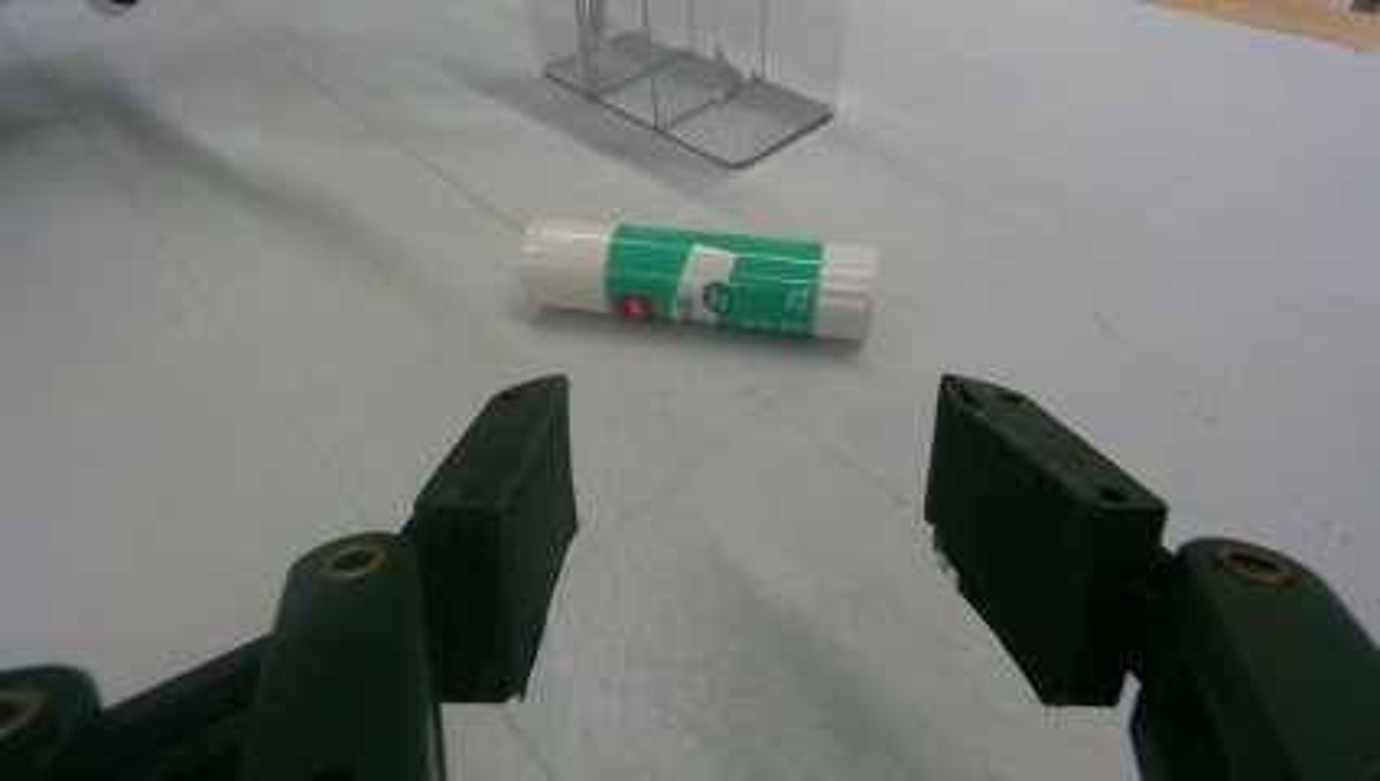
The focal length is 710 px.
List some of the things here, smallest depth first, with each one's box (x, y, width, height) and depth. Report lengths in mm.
- green white glue stick: [521, 221, 358, 121], 189 mm
- clear plastic organizer: [527, 0, 319, 166], 229 mm

